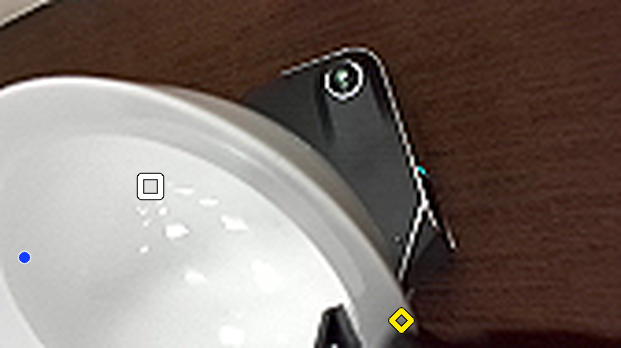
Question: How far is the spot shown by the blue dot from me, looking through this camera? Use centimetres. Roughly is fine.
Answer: around 16 cm

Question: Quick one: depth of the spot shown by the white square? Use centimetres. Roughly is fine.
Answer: around 16 cm

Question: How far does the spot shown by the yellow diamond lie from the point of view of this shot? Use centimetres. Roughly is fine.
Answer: around 12 cm

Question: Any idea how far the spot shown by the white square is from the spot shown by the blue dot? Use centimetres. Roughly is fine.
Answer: around 7 cm

